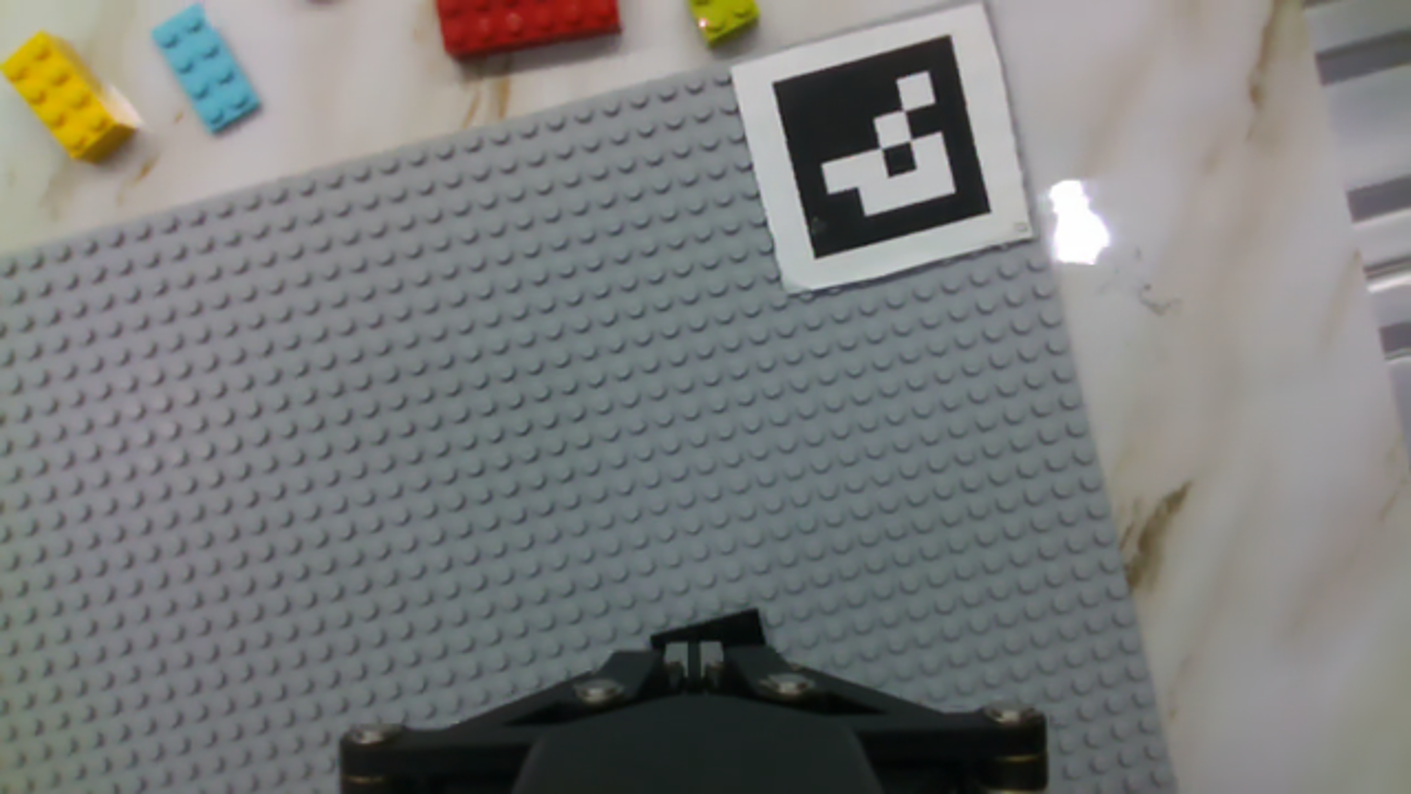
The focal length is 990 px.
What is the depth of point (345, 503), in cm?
28.4
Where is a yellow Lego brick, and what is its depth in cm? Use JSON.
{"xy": [91, 124], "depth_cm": 27.1}
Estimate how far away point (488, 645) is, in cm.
28.7
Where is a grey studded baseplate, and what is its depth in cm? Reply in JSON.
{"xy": [444, 428], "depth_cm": 28.4}
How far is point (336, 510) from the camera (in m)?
0.283
